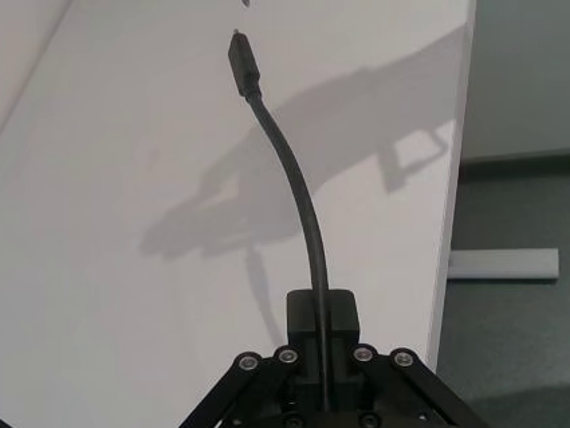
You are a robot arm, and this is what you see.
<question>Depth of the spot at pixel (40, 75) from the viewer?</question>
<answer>Approx. 28.5 in</answer>
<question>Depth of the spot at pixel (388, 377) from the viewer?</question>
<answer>Approx. 5.6 in</answer>
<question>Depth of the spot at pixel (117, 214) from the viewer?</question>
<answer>Approx. 18.8 in</answer>
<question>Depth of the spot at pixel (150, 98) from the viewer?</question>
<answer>Approx. 23.0 in</answer>
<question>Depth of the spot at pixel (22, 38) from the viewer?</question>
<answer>Approx. 29.7 in</answer>
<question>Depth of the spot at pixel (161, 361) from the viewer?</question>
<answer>Approx. 14.1 in</answer>
